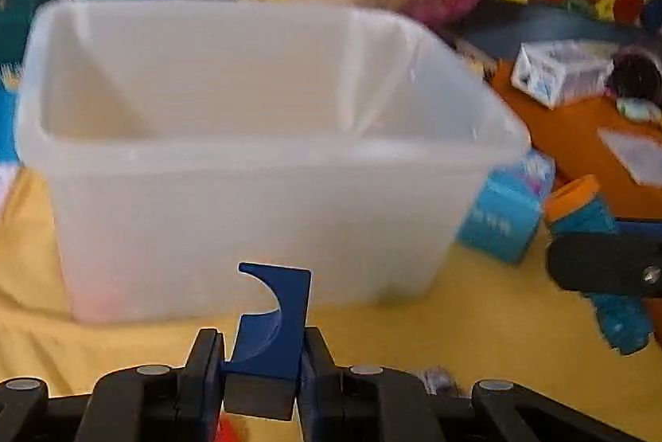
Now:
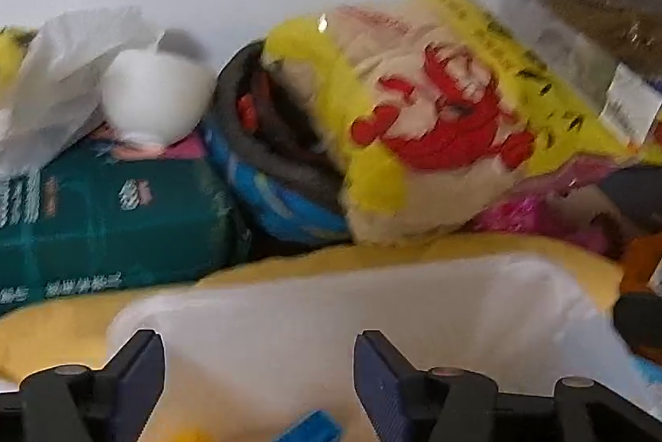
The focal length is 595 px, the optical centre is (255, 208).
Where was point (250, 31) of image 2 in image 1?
out of view
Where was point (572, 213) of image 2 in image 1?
hidden
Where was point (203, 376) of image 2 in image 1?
[108, 84]
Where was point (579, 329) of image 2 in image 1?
[428, 63]
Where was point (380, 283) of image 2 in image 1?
[253, 6]
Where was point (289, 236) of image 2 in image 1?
hidden
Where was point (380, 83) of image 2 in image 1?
out of view
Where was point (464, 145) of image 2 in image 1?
out of view
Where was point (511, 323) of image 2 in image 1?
[372, 72]
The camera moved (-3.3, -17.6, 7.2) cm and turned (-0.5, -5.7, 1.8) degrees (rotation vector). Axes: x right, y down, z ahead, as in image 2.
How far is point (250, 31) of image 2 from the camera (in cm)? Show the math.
Match in image 1: out of view, so can't triangulate
Estimated depth ≈ 53.5 cm
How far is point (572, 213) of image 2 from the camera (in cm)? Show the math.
Match in image 1: hidden, so can't triangulate
Estimated depth ≈ 50.1 cm
